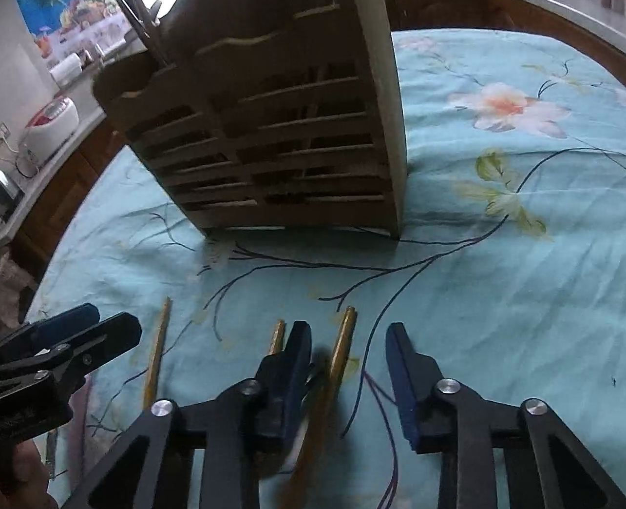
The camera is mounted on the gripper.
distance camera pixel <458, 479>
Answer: 4.4 centimeters.
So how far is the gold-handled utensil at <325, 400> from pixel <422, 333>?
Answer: 5.1 centimeters.
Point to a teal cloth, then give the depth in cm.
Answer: <558, 259>, 11.2 centimeters
